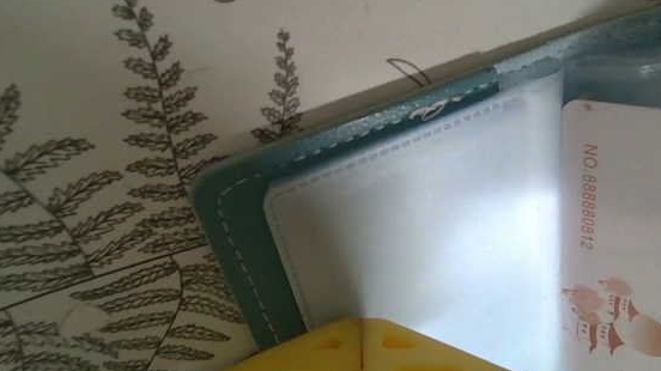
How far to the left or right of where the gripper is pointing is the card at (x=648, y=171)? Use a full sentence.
In the left-right direction, the card at (x=648, y=171) is displaced from the claw by 52 mm right.

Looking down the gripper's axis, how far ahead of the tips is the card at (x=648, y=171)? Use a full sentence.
To be level with the card at (x=648, y=171), the gripper must still advance 7 mm.

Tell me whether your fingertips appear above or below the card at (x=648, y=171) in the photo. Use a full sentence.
The fingertips appear below the card at (x=648, y=171) in the photo.

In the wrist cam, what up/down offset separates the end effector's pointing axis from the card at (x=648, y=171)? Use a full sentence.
From the hand camera's perspective, the card at (x=648, y=171) is offset from the gripper centerline by 35 mm up.

